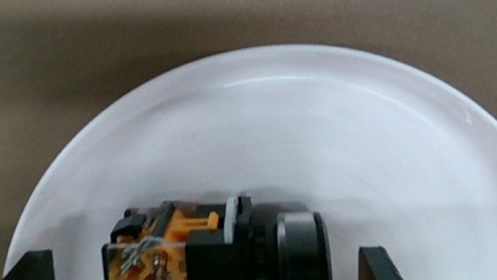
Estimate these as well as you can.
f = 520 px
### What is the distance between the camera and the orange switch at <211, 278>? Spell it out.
fifteen centimetres

